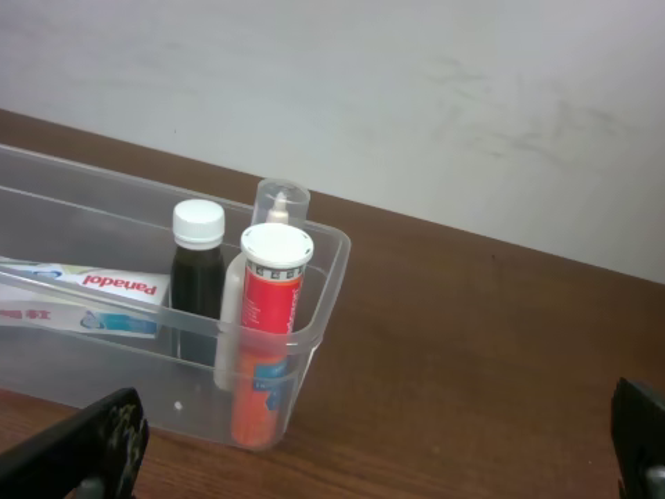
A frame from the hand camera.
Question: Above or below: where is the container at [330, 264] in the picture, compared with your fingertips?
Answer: The container at [330, 264] appears above the fingertips in the picture.

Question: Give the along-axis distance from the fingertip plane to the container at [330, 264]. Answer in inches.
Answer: Approximately 8.4 inches.

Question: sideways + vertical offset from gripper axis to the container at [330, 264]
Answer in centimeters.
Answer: Shift 2.3 centimeters left and 7.1 centimeters down.

